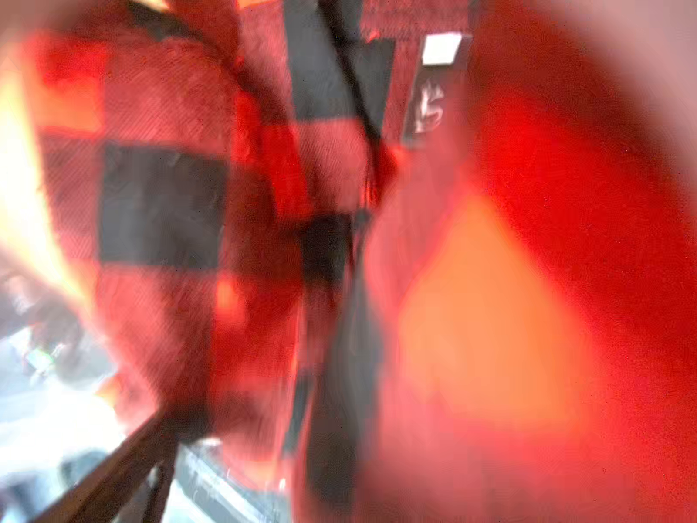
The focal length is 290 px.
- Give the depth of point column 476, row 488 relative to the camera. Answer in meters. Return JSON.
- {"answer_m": 0.064}
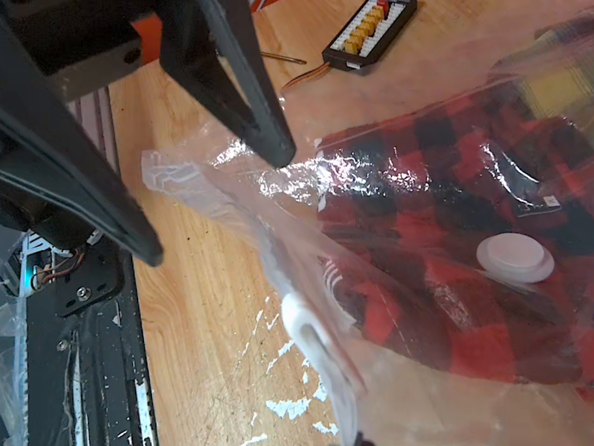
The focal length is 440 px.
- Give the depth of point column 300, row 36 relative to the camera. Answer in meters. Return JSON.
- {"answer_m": 0.658}
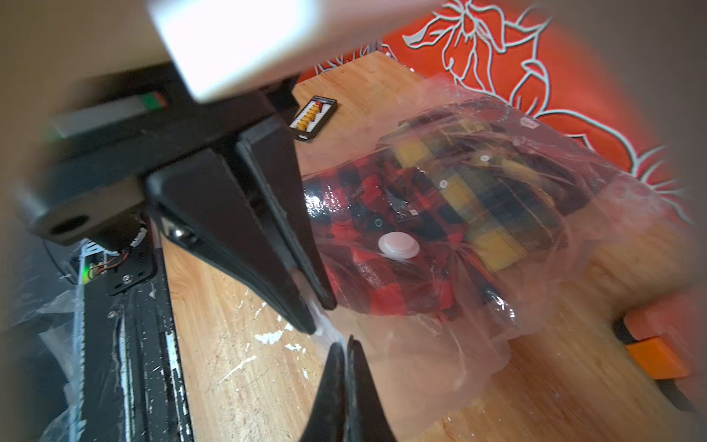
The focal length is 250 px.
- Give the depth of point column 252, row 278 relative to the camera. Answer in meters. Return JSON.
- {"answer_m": 0.104}
